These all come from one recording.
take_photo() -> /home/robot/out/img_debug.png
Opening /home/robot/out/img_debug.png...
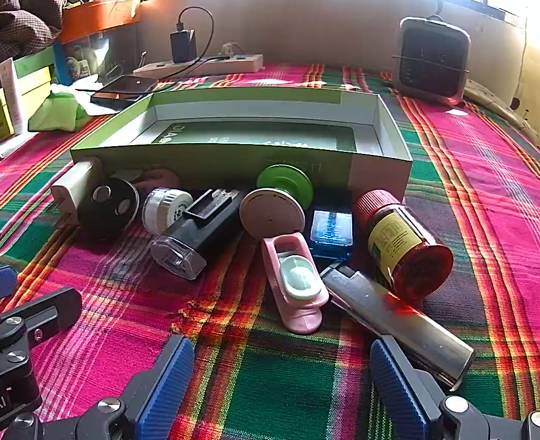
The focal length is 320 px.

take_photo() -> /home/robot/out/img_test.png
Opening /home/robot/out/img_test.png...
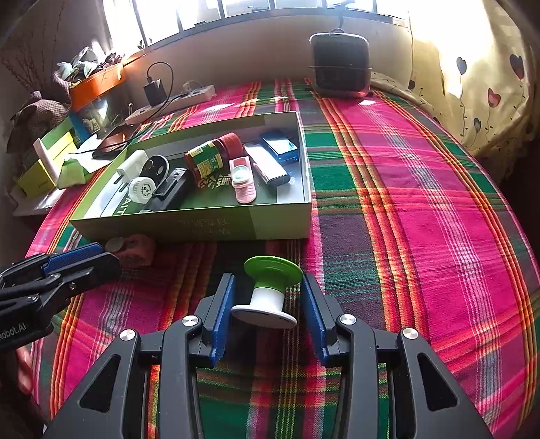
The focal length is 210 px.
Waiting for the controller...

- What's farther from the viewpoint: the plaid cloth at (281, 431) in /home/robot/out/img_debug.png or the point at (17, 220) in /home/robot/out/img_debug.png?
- The point at (17, 220) in /home/robot/out/img_debug.png.
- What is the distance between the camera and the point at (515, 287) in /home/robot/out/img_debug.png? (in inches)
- 5.4 inches.
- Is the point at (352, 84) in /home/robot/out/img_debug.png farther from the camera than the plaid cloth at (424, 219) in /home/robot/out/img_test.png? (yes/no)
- Yes.
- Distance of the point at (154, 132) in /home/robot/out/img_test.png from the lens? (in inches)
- 13.7 inches.
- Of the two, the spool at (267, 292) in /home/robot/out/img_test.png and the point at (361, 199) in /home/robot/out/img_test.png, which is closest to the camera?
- The spool at (267, 292) in /home/robot/out/img_test.png.
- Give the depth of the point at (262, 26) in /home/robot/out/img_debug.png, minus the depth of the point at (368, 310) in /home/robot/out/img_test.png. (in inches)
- 20.0 inches.
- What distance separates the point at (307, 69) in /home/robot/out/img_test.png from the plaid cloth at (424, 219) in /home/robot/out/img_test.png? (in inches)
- 20.9 inches.
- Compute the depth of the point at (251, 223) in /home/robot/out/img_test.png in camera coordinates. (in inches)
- 5.5 inches.
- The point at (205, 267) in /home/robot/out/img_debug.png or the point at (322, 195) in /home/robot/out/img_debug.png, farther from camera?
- The point at (322, 195) in /home/robot/out/img_debug.png.
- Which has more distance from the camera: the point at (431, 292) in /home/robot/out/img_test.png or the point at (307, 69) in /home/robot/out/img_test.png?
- The point at (307, 69) in /home/robot/out/img_test.png.
